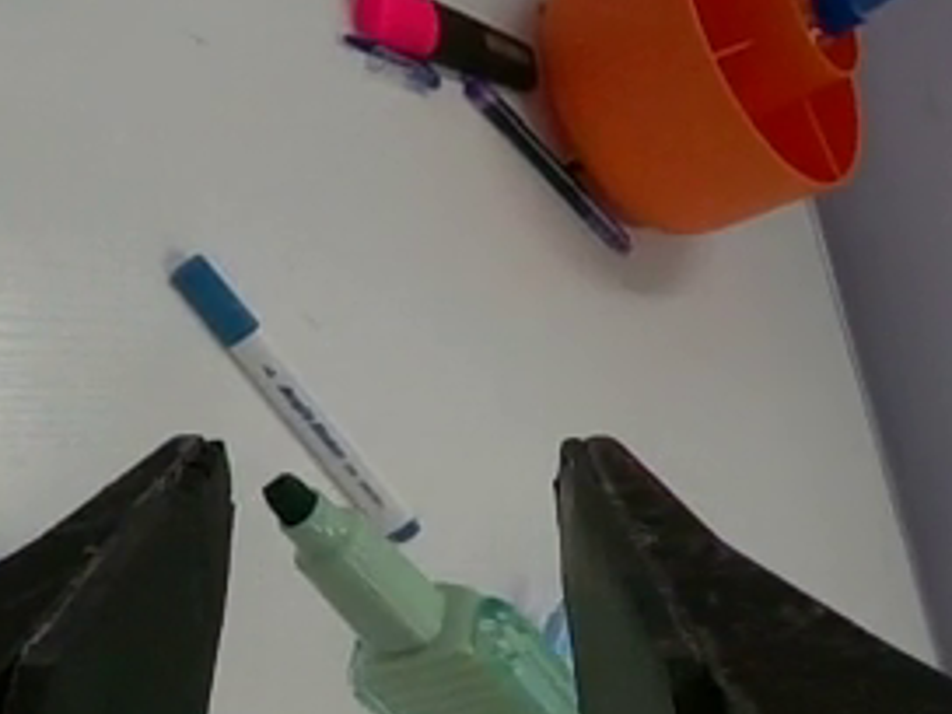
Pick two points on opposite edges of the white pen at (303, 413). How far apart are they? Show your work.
Physical size: about 12.1 cm
Endpoints: (183, 263), (404, 539)
Apparent size = sqrt((404 - 183)^2 + (539 - 263)^2) = 354 px
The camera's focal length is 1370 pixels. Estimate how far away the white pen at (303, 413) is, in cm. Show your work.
Depth = focal length * physical size / apparent size = 1370 * 12.1 / 354 = 46.8 cm
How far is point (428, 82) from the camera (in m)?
0.57
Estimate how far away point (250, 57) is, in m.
0.50
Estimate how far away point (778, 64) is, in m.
0.60
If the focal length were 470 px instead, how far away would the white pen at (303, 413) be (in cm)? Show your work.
Depth = focal length * physical size / apparent size = 470 * 12.1 / 354 = 16.1 cm
